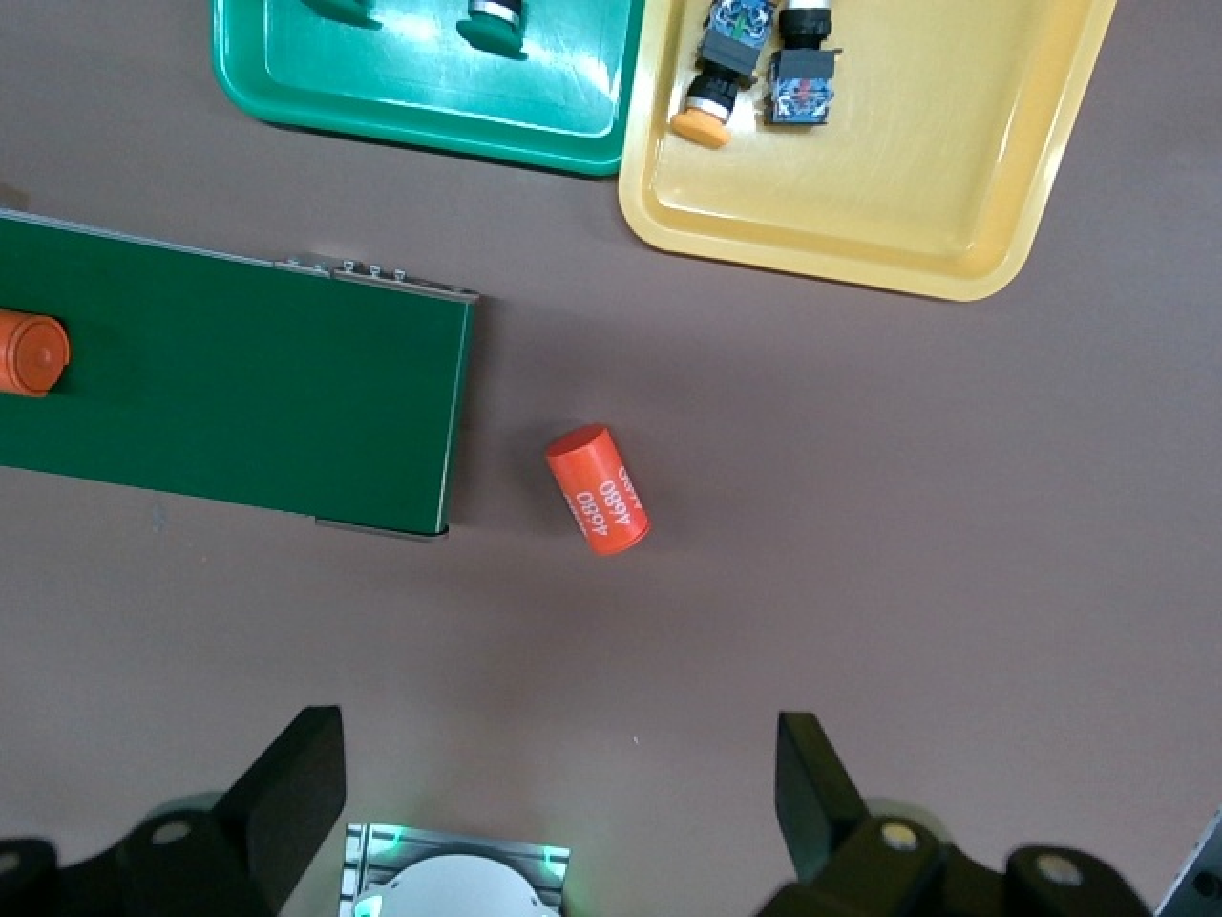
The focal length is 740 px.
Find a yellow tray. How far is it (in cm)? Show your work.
Pixel: (841, 249)
Opposite edges: (625, 150), (1062, 150)
Size in pixels = 1062 - 625 = 437 px
Real size ≈ 26.7 cm
Distance = focal length * real size / size in pixels = 740 * 26.7 / 437 = 45.2 cm
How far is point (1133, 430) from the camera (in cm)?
53.9
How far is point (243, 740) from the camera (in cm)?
60.9
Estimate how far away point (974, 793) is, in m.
0.655
